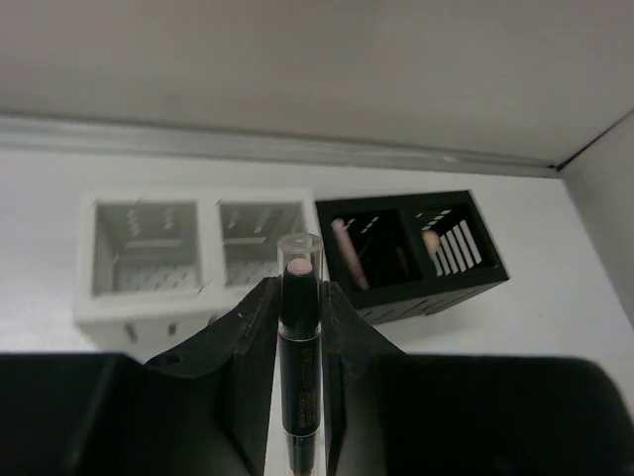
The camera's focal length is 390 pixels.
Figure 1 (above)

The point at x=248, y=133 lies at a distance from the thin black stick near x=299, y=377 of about 44.8 cm.
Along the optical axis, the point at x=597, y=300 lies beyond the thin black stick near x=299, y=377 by 45.0 cm.
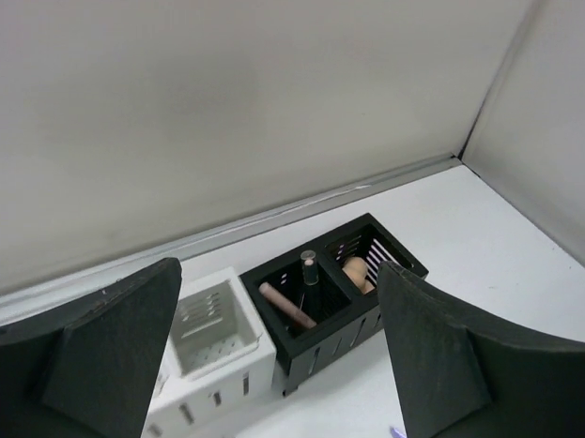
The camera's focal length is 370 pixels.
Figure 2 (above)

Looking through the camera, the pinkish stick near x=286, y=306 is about 40.1 cm away.
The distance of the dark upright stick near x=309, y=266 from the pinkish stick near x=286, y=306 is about 5.0 cm.
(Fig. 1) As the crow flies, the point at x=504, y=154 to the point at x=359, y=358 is 73.0 cm.
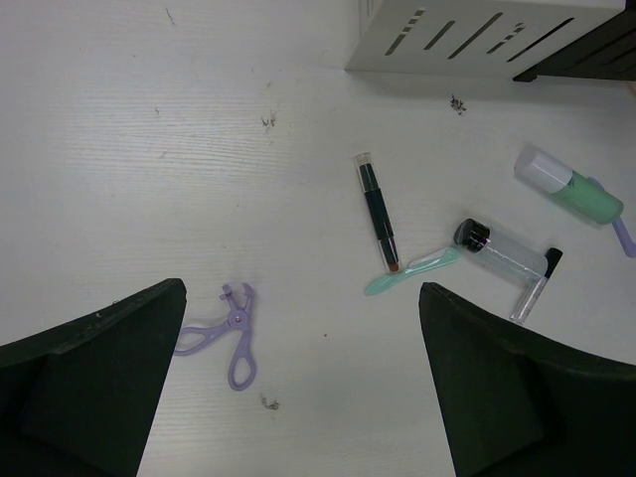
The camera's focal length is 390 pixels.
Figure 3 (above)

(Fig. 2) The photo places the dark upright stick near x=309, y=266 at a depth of 40.5 cm.
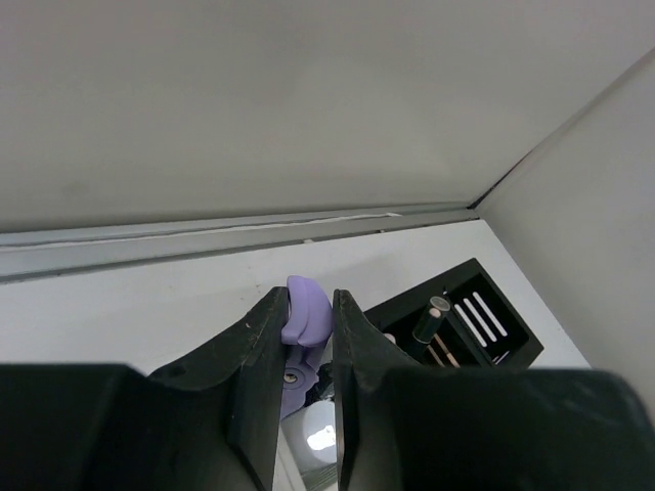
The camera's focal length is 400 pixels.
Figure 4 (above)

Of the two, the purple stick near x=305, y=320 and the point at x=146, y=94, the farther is the point at x=146, y=94.
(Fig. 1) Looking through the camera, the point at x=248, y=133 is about 53.9 cm away.
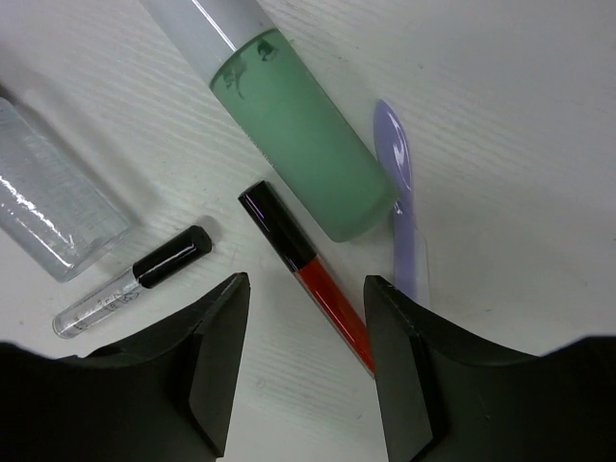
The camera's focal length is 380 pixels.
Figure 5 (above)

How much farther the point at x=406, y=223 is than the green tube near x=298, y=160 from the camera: 3.0 cm.
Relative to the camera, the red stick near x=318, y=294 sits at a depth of 16.0 cm.
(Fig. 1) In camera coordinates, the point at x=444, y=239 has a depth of 45.3 cm.
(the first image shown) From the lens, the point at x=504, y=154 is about 69.6 cm away.
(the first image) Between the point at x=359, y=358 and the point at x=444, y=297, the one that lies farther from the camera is the point at x=444, y=297.
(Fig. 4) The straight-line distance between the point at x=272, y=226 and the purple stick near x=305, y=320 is 35.8 cm.
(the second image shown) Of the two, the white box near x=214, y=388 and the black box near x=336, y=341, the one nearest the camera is the white box.
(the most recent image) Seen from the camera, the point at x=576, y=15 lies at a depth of 12.7 cm.
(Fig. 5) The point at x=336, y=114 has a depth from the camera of 12.5 cm.
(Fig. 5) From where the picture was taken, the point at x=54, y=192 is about 14.4 cm away.
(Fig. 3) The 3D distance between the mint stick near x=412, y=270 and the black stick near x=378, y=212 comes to 7.1 cm.
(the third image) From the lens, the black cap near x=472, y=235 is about 37.3 cm away.
